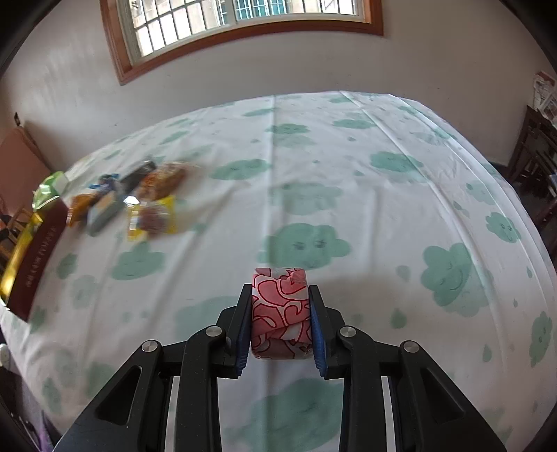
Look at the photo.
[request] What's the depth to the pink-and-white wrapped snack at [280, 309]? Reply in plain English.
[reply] 10.0 centimetres.
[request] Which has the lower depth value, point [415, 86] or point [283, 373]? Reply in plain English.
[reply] Point [283, 373] is the nearer one.
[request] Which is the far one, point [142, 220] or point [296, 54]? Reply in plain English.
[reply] Point [296, 54] is further.
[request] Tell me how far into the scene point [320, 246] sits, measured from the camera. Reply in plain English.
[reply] Somewhere near 16.0 centimetres.
